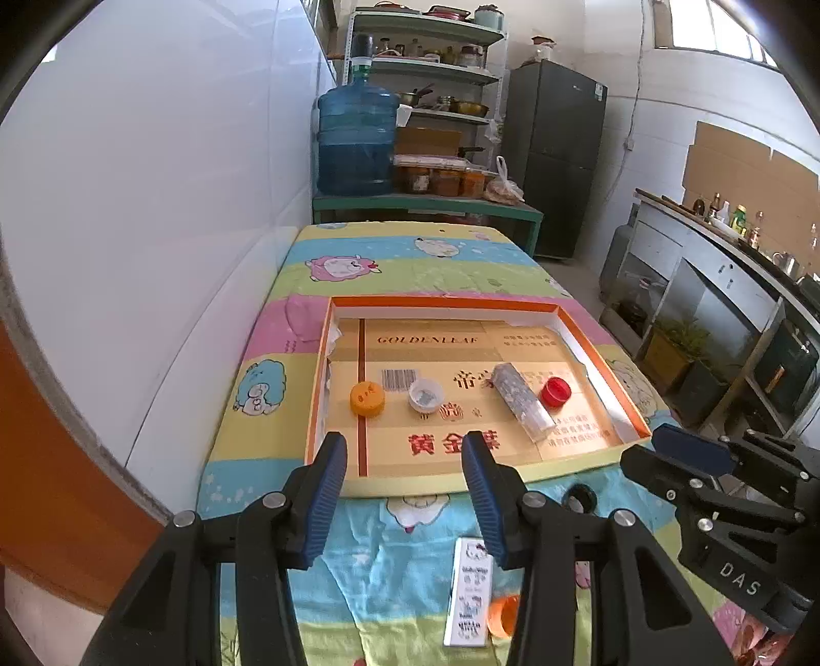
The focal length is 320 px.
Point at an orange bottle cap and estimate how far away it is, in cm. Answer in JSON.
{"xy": [365, 396], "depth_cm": 26.2}
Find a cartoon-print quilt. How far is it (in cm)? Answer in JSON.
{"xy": [371, 602], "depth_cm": 15.1}
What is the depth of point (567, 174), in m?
1.676
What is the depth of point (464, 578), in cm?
16.0
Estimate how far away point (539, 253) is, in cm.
207.5
